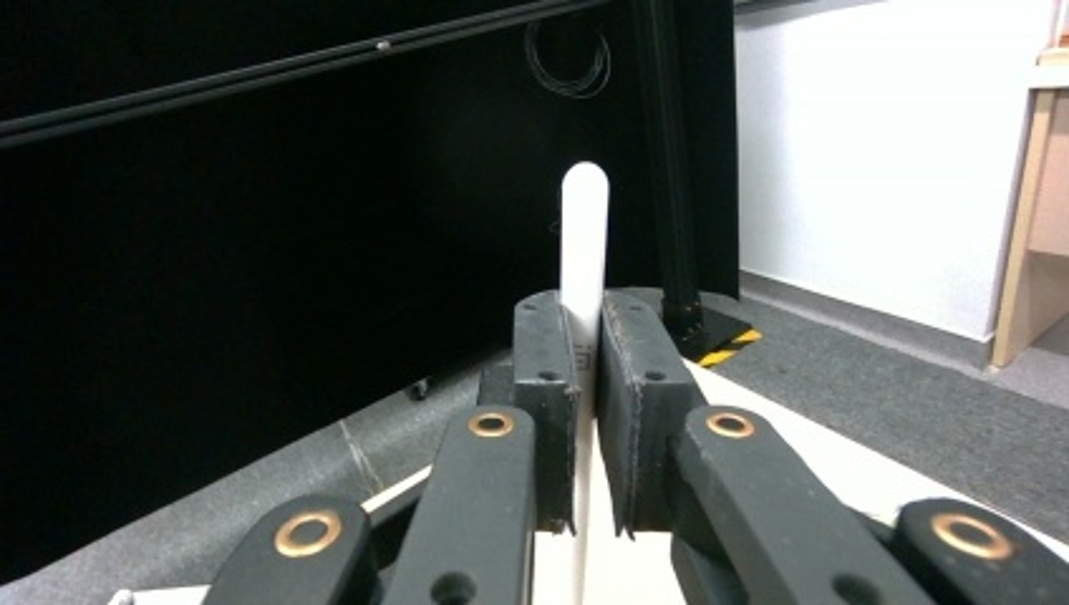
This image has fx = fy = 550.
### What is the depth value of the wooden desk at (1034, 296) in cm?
130.1

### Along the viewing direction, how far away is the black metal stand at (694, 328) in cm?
170.5

